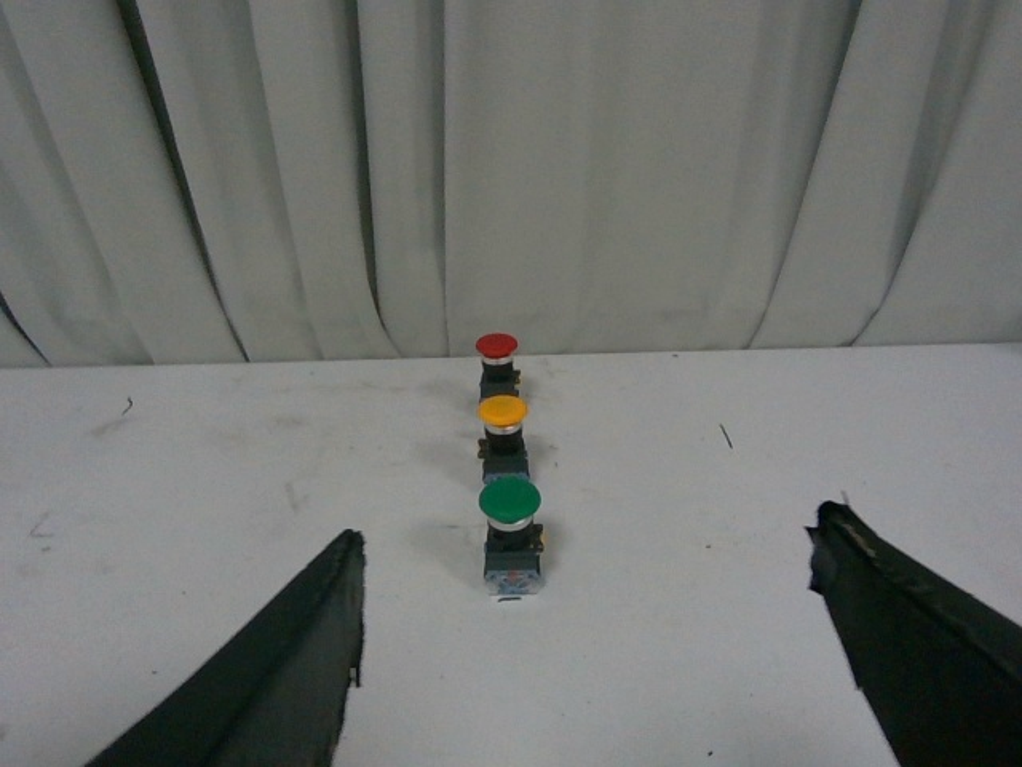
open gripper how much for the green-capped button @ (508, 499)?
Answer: Something like 37 millimeters.
